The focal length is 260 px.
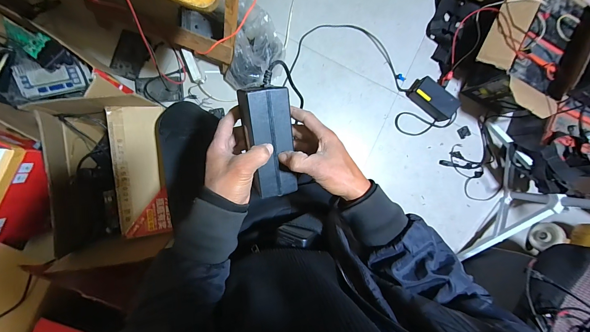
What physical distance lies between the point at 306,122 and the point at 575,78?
33.74 inches

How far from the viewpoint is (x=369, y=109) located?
962 millimetres

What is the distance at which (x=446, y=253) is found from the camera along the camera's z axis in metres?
0.358

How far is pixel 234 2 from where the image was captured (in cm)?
71.1

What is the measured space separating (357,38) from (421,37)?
0.789 ft

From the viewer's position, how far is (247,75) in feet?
2.761

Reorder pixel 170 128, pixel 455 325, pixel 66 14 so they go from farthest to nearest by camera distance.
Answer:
pixel 66 14
pixel 170 128
pixel 455 325

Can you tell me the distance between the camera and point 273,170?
1.183 ft

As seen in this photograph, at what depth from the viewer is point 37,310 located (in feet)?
2.021

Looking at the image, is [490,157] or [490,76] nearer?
[490,76]

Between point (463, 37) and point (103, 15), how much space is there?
4.155ft

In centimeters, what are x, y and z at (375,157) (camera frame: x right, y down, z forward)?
(30.4, -3.3, 97.7)

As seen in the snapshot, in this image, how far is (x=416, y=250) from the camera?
0.338m

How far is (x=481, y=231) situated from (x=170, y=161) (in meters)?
1.104

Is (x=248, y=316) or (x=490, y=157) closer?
(x=248, y=316)

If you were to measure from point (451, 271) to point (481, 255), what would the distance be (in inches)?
31.08

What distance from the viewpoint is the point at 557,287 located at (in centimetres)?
66.2

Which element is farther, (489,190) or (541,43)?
(489,190)

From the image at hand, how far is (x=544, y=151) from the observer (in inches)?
31.77

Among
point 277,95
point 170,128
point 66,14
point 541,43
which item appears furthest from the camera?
point 66,14

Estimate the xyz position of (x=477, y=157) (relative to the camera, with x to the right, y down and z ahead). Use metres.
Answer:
(0.697, -0.031, 0.983)

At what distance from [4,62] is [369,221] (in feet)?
3.558

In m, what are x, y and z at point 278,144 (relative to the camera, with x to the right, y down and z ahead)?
(-0.023, -0.029, 0.351)
